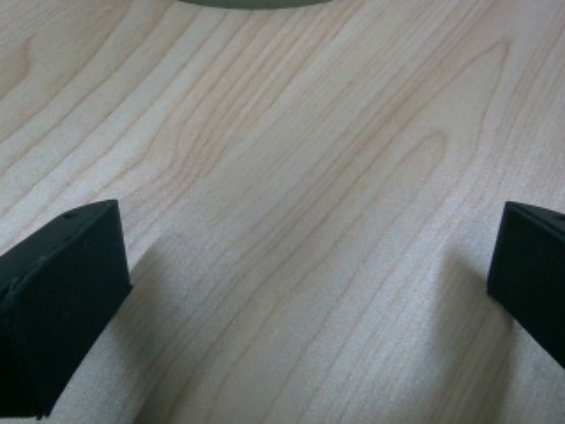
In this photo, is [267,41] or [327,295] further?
[267,41]

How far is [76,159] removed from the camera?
4.42 inches

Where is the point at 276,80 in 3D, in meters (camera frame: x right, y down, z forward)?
(-0.002, -0.043, 0.126)

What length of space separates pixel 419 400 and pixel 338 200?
0.05 metres

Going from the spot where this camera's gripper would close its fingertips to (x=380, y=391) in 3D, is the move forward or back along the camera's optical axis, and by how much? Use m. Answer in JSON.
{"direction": "back", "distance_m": 0.024}

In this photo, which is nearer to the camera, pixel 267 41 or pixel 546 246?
pixel 546 246

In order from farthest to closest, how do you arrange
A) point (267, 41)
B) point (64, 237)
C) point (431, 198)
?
point (267, 41) > point (431, 198) > point (64, 237)

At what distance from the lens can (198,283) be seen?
0.321ft

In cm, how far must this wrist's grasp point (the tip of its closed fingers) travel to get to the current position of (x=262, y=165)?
2.1

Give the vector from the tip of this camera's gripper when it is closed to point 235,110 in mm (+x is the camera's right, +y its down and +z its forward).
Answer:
(-23, -34, 9)

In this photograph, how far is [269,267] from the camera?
3.93 inches

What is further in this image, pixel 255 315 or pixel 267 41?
pixel 267 41

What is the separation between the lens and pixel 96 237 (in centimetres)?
7.4

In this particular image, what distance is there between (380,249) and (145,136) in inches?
3.01

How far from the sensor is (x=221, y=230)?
0.10m

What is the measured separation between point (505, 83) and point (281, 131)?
0.08m

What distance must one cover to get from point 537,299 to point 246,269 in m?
0.06

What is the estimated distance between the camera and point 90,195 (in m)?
0.11

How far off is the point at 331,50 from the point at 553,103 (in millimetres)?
74

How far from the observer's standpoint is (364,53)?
0.13 metres

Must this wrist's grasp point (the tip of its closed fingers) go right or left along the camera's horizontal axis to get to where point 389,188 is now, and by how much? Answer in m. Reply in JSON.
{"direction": "right", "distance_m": 0.022}

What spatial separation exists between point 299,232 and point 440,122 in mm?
58

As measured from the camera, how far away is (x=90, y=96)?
12.2 centimetres

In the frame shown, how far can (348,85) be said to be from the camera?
0.12 meters

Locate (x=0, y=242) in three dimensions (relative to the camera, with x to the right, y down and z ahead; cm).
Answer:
(-7.6, 0.8, 10.1)

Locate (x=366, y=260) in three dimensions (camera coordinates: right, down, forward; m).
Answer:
(0.022, 0.013, 0.101)

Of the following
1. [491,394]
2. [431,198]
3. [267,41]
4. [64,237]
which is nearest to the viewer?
[64,237]
